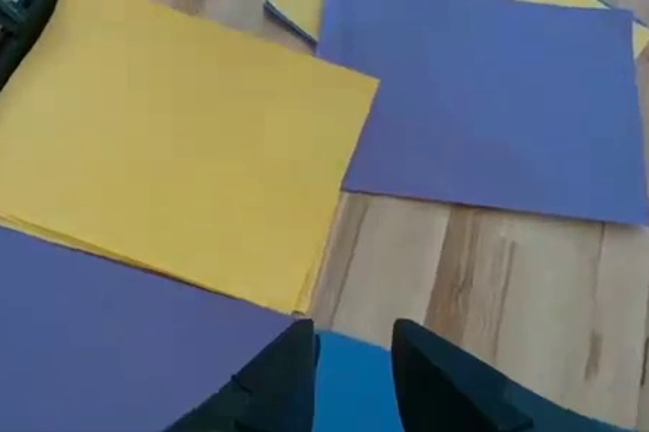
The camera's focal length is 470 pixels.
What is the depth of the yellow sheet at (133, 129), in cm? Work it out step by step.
Real span ≈ 30.6 cm
Opposite edges: (4, 89), (338, 194)
Span in pixels = √((338 - 4)² + (194 - 89)²) = 350 px
Distance = focal length · real span / span in pixels = 470 · 30.6 / 350 = 41.1 cm
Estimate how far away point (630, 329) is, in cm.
38.5
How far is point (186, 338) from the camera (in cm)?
35.8
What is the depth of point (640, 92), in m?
0.453
